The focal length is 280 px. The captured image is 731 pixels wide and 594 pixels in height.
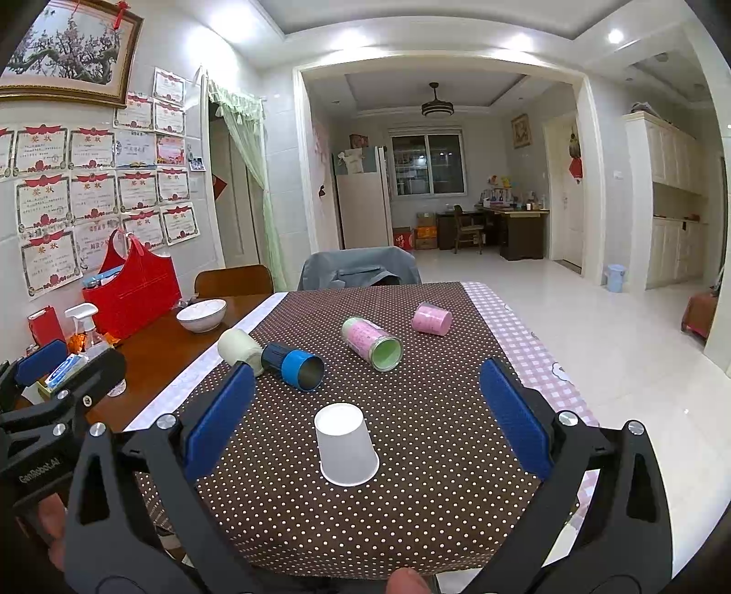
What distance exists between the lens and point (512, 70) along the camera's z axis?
78.65 inches

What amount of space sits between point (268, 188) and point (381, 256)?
1729 mm

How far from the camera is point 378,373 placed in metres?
0.487

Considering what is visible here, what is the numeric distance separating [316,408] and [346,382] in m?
0.081

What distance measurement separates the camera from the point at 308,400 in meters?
0.428

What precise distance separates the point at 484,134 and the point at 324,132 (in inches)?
120.25

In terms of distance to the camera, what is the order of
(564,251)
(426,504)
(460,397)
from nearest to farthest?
(426,504)
(460,397)
(564,251)

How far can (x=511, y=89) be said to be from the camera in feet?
9.674

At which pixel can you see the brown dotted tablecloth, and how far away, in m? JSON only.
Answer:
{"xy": [434, 503], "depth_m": 0.226}

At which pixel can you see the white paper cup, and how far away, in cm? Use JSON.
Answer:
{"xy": [347, 450], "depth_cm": 25.5}

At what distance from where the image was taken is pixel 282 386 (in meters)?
0.466

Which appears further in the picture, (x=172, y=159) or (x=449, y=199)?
(x=449, y=199)

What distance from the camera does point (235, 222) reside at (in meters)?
2.370

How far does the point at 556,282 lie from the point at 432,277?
4.883ft

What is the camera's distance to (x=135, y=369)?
503 millimetres

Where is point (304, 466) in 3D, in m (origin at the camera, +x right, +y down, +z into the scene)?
(-0.077, 0.230, 0.293)

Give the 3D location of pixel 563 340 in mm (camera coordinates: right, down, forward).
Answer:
(1377, 407, 1596)

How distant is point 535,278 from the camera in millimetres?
2858

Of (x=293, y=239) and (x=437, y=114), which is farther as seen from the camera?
(x=437, y=114)
